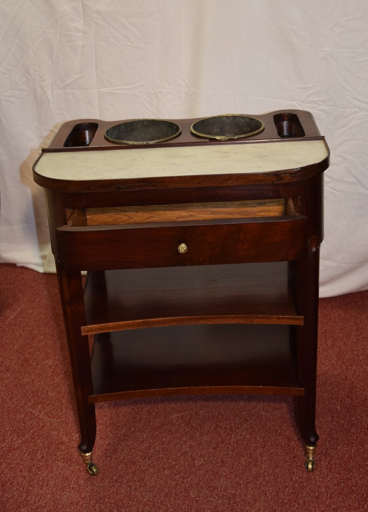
Prompt: Estimate the distance from the camera to the drawer front. [metres] Number only.
Response: 1.56

Prompt: Using depth, how far is the drawer front at pixel (x=181, y=244) from the mahogany cooler table at pixel (x=189, y=261), in metres? Number only.
Response: 0.04

Prompt: If I'm looking through this camera, how far away is the middle shelf at pixel (x=190, y=297), in metres? Number only.
Response: 1.80

